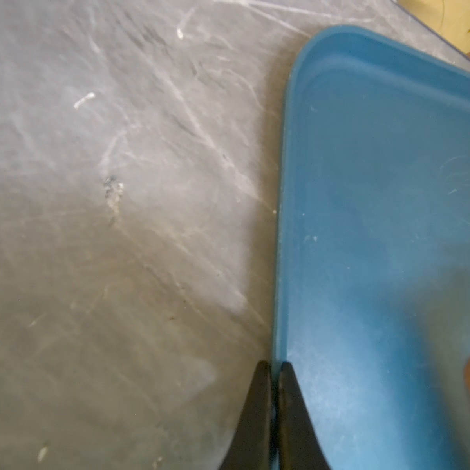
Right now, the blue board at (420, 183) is 107 mm from the gripper tips.
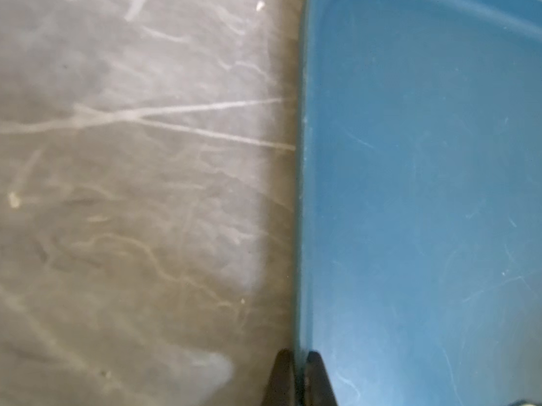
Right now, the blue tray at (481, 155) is 105 mm from the gripper tips.
